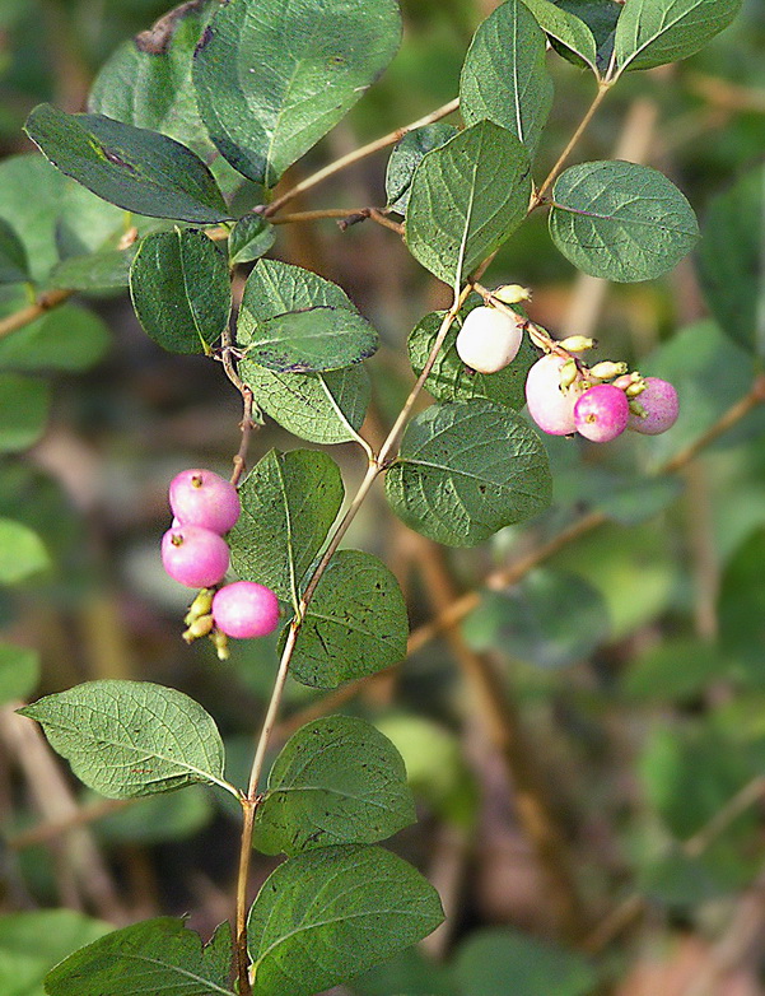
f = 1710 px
Range to the green leaf at (131,736)?
Answer:
From the viewpoint of this photo, the green leaf at (131,736) is 251 millimeters away.
Give me the depth of the spot at pixel (350,822).
Answer:
The distance between the lens and the spot at pixel (350,822) is 255 millimeters.
From this vantage point, how far off is the thin branch at (360,156)?
Answer:
The z-distance from the camera to the thin branch at (360,156) is 277 millimeters.
distance from the thin branch at (360,156) to the spot at pixel (653,413)?
Answer:
Measured point to point, the thin branch at (360,156) and the spot at pixel (653,413) are 68 millimeters apart.
Estimate the camera's range to the pink berry at (550,396).
Answer:
Looking through the camera, the pink berry at (550,396) is about 245 millimeters away.
More than 110 millimeters between the camera and the berry cluster at (565,376)? True or false?
Answer:
True.
What is the true 3D distance from the pink berry at (550,396) to the green leaf at (131,736)?
Answer:
The estimated distance from the green leaf at (131,736) to the pink berry at (550,396) is 79 millimeters.
